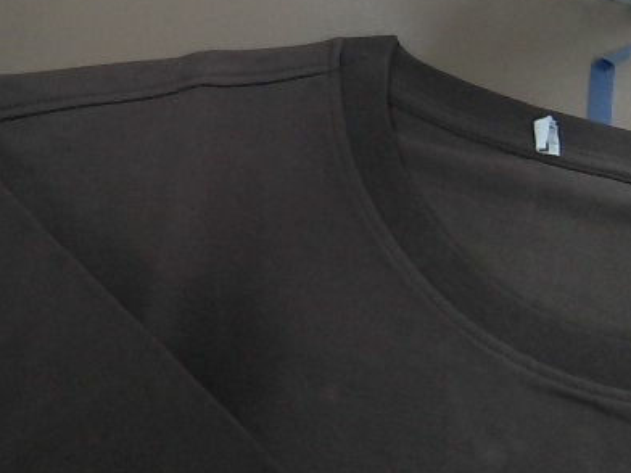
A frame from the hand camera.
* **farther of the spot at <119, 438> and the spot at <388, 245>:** spot at <388, 245>
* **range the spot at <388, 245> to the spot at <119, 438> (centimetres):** 10.2
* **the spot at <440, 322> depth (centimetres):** 24.1
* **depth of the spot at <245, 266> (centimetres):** 23.1
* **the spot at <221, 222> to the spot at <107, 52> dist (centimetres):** 7.3
